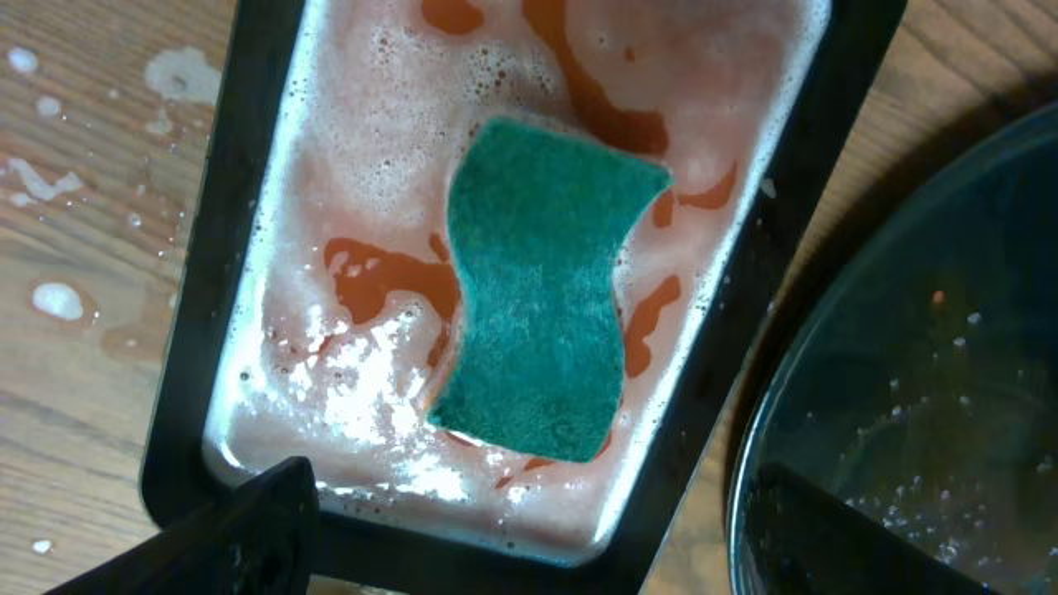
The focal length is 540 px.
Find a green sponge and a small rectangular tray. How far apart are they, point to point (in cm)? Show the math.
Green sponge: pixel (538, 298), depth ≈ 18.2 cm
Small rectangular tray: pixel (195, 415), depth ≈ 20.2 cm
Offset in the image plane ≈ 13.7 cm
Depth offset = 20.2 − 18.2 = 2.0 cm
Straight-line distance = √(offset in the image plane² + depth offset²) = √(13.7² + 2.0²) = 13.8 cm
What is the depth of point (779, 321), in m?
0.23
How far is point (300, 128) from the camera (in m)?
0.19
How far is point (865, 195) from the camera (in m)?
0.22
